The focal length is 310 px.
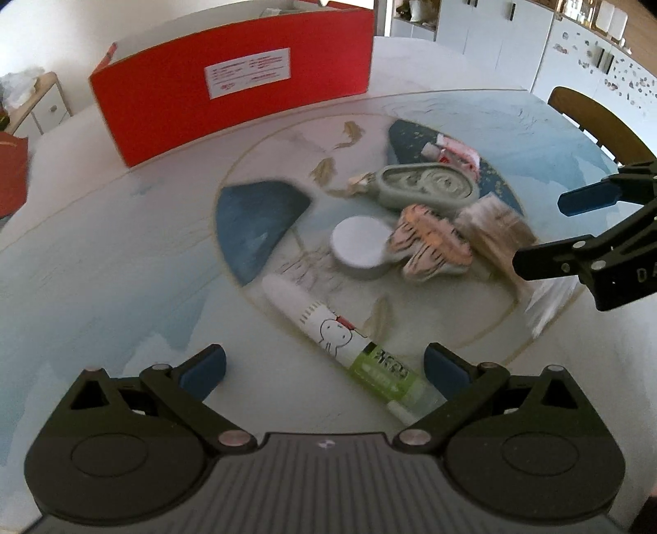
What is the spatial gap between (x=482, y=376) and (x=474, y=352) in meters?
0.076

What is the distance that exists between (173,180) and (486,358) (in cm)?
26.5

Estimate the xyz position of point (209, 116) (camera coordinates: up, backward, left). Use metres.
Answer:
(0.150, -0.250, 0.110)

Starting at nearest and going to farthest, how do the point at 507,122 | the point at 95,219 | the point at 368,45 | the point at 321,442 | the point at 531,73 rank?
the point at 321,442, the point at 95,219, the point at 368,45, the point at 507,122, the point at 531,73

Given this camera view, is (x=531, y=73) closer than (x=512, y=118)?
No

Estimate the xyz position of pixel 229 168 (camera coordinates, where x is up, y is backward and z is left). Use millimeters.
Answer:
(88, -237, 79)

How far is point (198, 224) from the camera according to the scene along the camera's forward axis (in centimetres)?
20.3

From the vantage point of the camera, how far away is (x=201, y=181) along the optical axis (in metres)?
0.229

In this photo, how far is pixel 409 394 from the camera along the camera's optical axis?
131mm

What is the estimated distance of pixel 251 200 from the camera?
8.47 inches

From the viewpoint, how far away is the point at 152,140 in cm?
23.8

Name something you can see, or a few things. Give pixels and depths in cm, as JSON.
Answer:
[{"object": "table", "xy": [102, 263], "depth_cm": 18.6}, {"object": "white lid", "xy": [361, 247], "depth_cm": 17.5}, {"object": "glue stick", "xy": [341, 333], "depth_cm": 14.5}]

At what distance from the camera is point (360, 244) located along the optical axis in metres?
0.176

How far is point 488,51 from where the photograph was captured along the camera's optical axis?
153.7 cm

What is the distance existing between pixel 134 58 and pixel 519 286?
0.327m

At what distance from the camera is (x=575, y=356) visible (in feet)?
0.482

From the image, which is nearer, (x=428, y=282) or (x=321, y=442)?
(x=321, y=442)

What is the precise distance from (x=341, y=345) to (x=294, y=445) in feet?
0.280
